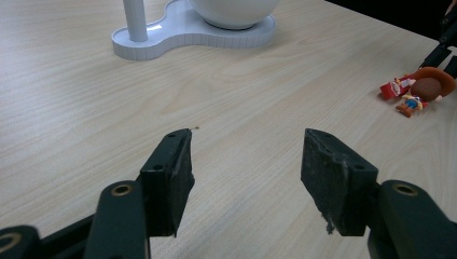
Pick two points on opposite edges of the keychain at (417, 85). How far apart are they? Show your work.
Real size ≈ 3.8 cm
Opposite edges: (411, 74), (427, 104)
Size in pixels = √((427 − 411)² + (104 − 74)²) = 34 px
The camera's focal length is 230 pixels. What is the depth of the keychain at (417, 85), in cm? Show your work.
Distance from the camera = focal length × real size ÷ size in pixels = 230 × 3.8 ÷ 34 = 25.7 cm
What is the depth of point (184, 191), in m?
0.09
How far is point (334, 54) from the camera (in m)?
0.34
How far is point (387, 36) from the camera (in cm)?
41.8
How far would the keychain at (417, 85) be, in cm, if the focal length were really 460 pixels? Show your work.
Distance from the camera = focal length × real size ÷ size in pixels = 460 × 3.8 ÷ 34 = 51.4 cm
